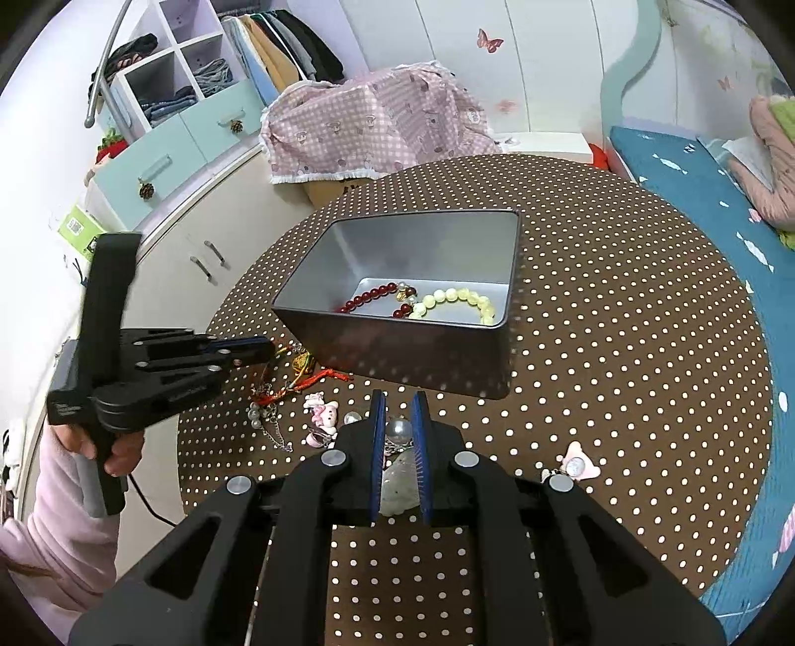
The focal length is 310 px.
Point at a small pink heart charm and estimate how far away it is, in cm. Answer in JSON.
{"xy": [576, 462], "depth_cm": 12.7}
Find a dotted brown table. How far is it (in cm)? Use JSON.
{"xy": [620, 323], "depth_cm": 17.1}
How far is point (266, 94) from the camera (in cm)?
87.8
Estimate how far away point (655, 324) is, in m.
0.158
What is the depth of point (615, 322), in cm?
17.3
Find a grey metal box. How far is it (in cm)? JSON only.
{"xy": [382, 238], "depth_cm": 23.0}
